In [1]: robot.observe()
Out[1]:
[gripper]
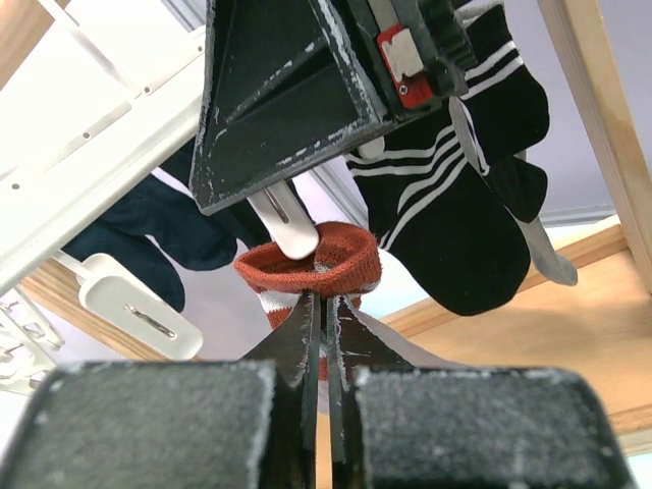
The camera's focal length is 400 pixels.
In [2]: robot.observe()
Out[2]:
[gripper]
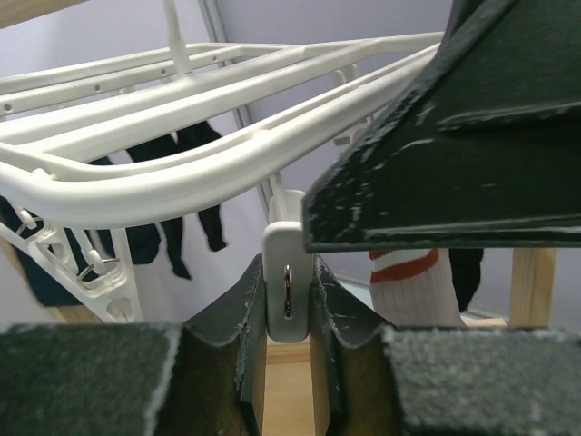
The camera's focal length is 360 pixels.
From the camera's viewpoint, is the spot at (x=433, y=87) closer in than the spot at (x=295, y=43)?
Yes.

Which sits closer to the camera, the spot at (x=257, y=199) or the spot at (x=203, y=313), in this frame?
The spot at (x=203, y=313).

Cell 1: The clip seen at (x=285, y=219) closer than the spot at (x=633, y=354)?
Yes.

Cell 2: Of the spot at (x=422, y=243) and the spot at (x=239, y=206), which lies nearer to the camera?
The spot at (x=422, y=243).

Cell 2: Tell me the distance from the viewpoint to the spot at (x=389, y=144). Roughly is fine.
7 centimetres.

